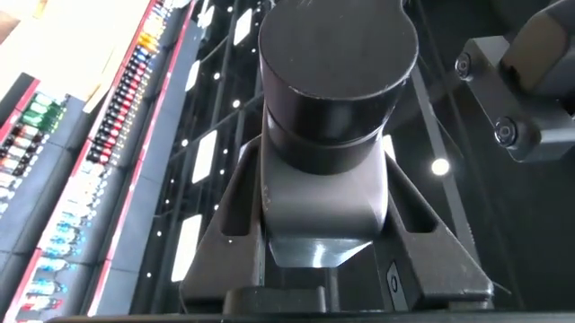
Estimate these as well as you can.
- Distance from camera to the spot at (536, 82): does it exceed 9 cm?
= Yes.
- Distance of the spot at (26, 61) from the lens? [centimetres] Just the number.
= 72.6
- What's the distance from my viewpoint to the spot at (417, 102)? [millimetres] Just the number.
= 3491
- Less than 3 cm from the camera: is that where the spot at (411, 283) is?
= No.
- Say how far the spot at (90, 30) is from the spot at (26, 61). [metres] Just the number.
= 0.239
